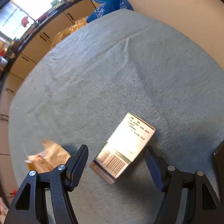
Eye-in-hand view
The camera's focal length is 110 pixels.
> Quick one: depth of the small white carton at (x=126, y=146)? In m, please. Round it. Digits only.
0.11
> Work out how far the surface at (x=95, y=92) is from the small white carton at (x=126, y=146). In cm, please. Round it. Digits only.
11
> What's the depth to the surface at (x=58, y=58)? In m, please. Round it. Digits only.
0.27
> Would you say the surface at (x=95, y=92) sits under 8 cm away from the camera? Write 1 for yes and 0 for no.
0
